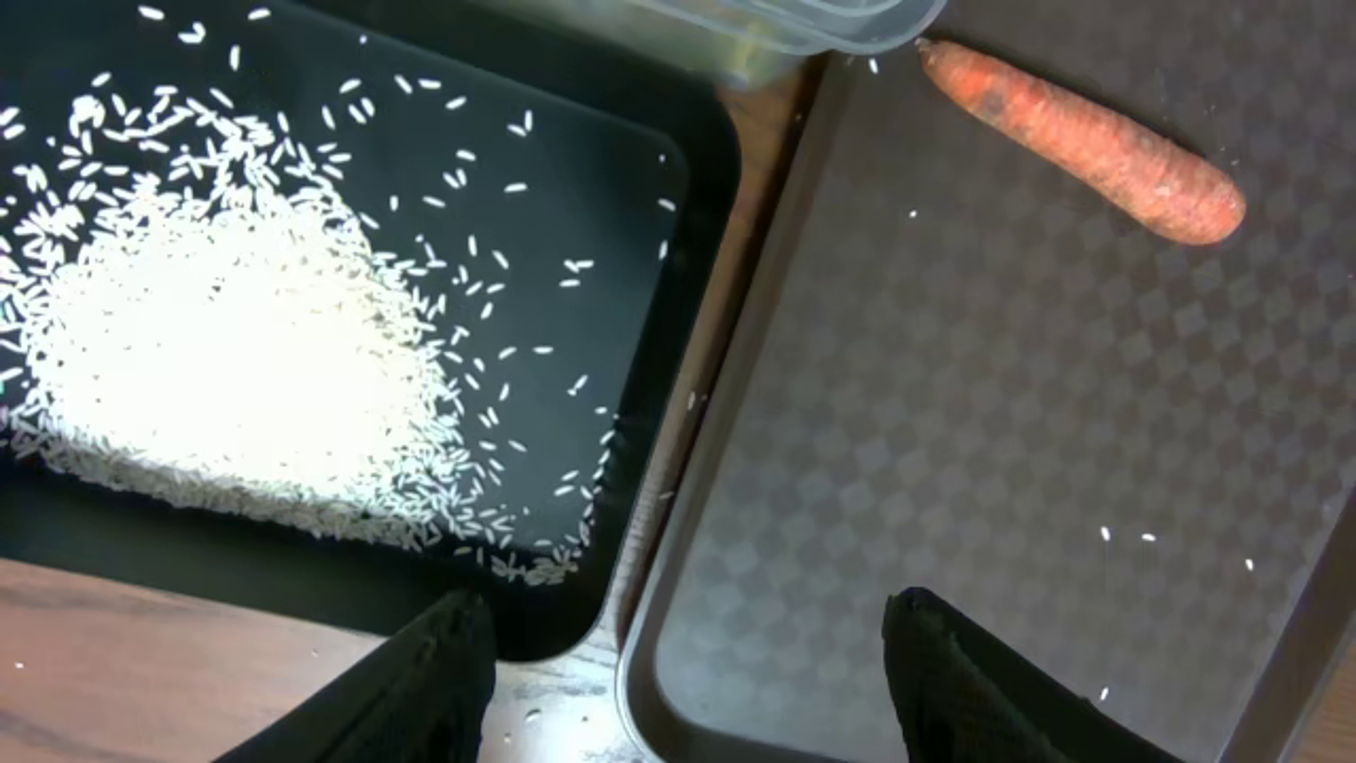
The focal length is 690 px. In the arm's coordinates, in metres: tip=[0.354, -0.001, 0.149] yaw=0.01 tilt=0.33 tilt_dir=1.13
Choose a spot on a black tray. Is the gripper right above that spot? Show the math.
Black tray: at (628, 113)
Spot straight below the gripper: (615, 408)
Gap right in the image ≈ 0.004 m
Gap up in the image ≈ 0.099 m
Image right, in the arm's axes = (cos(yaw), sin(yaw)) = (cos(0.01), sin(0.01)) = (1.000, 0.010)
Image up, in the arm's axes = (-sin(yaw), cos(yaw)) = (-0.010, 1.000)
Move = gap right × image right + gap up × image up = 0.004 × (1.000, 0.010) + 0.099 × (-0.010, 1.000) = (0.003, 0.099) m
Target = tip + move = (0.354, -0.001) + (0.003, 0.099) = (0.357, 0.098) m
Length of the move = √(0.003² + 0.099²) = 0.099 m
Lined up (within 0.02 m)? 0.099 ≥ 0.02, so no
